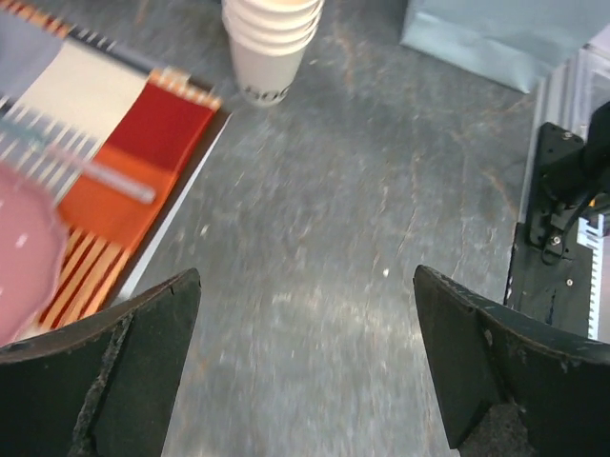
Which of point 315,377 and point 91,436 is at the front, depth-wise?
point 91,436
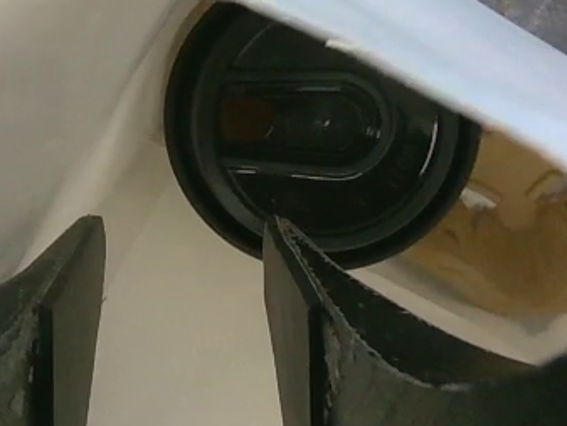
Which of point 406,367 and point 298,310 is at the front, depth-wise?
point 406,367
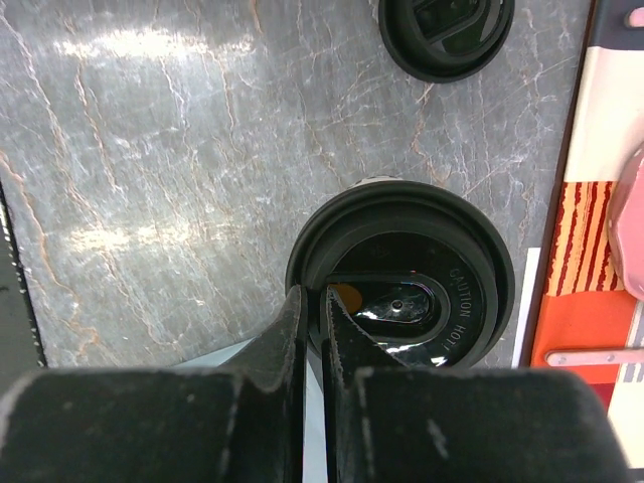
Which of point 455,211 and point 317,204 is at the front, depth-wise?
point 455,211
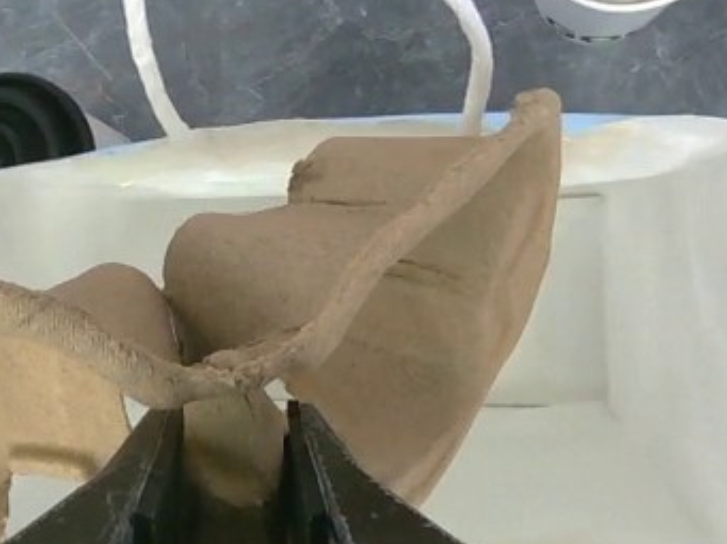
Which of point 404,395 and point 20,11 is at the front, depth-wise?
point 404,395
